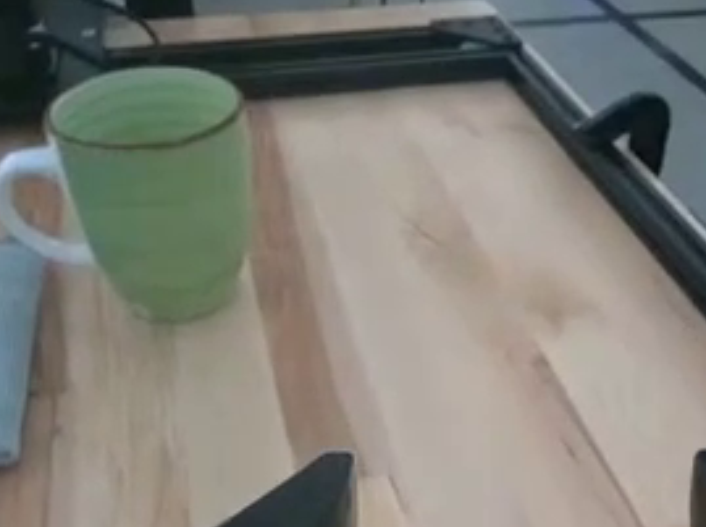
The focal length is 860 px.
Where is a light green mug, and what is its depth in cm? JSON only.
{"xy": [145, 158], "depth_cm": 35.9}
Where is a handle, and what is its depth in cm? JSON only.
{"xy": [35, 161], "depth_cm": 38.9}
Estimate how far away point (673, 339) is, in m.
0.44
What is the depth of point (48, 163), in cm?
38.8
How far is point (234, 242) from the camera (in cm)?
41.6
